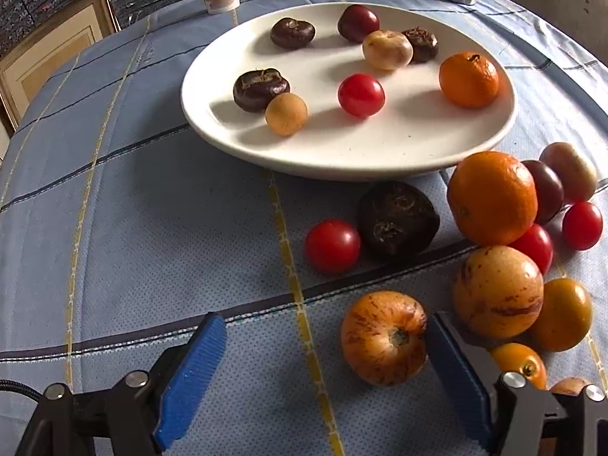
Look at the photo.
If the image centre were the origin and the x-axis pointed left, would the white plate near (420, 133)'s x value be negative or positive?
Negative.
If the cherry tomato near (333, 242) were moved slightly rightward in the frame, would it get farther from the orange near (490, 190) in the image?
No.
